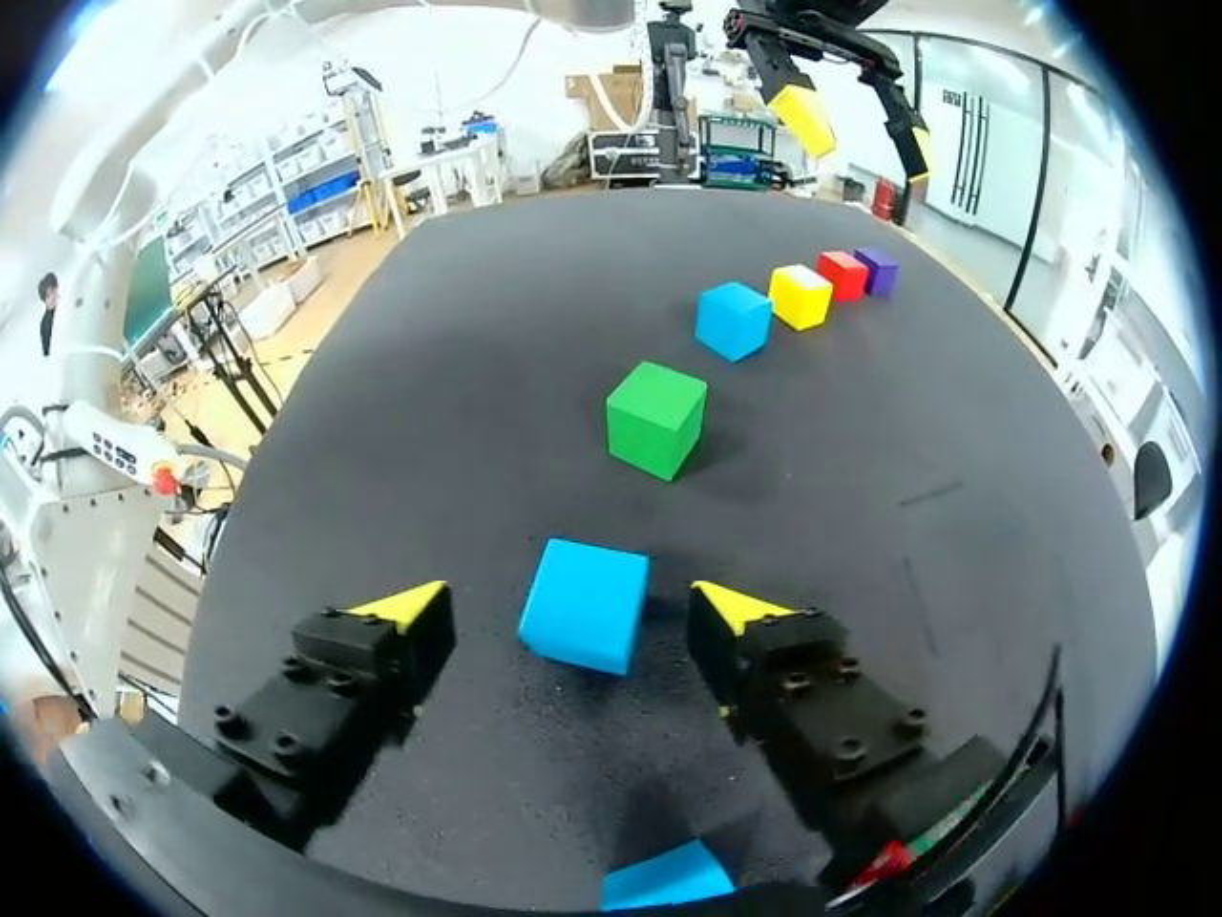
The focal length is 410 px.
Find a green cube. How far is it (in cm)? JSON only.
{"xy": [655, 409], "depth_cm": 14.4}
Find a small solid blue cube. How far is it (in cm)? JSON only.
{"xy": [587, 591], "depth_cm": 10.2}
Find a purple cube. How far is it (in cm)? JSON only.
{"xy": [881, 266], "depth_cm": 23.5}
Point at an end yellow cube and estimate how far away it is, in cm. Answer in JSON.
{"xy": [799, 295], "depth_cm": 20.9}
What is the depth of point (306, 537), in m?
0.151
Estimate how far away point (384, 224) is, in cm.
329.4
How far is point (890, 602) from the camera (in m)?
0.111
